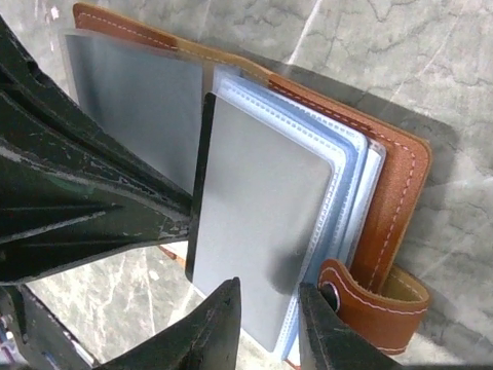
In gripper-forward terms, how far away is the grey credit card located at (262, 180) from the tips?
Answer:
2.5 cm.
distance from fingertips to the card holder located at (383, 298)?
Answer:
4.0 cm.
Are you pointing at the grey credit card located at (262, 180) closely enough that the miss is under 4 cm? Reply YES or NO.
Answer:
YES.
